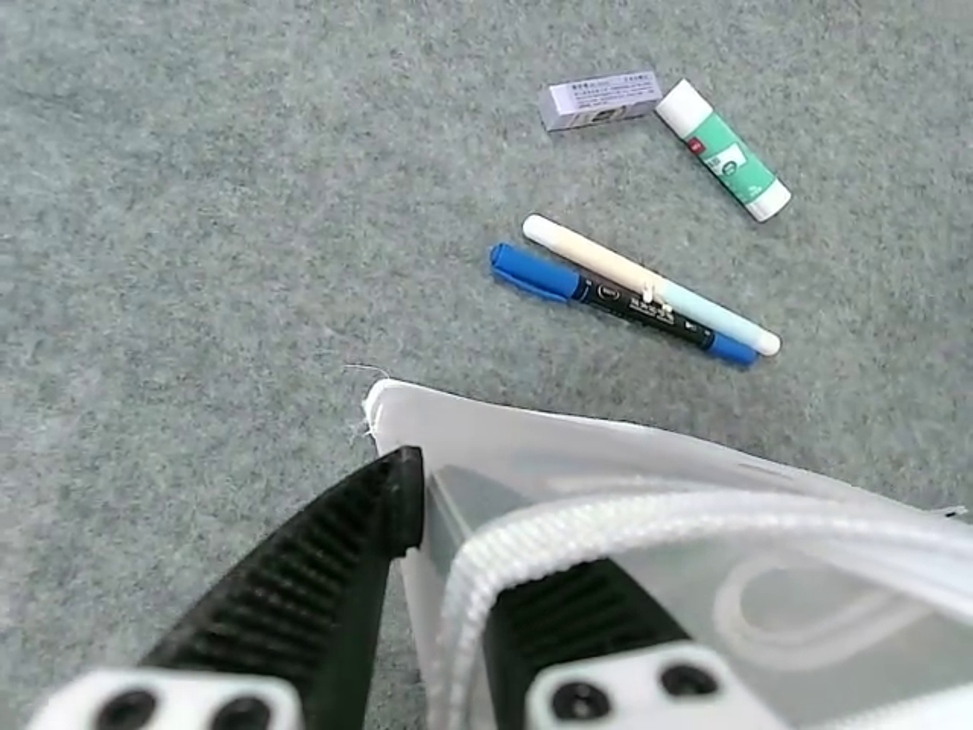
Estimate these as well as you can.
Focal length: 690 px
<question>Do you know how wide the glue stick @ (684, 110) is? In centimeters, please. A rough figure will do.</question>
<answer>about 2 cm</answer>
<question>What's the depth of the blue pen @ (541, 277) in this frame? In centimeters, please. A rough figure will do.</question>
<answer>about 29 cm</answer>
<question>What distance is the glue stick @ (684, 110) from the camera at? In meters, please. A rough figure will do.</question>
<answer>about 0.31 m</answer>
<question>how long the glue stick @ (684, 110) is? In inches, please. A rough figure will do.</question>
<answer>about 3 in</answer>
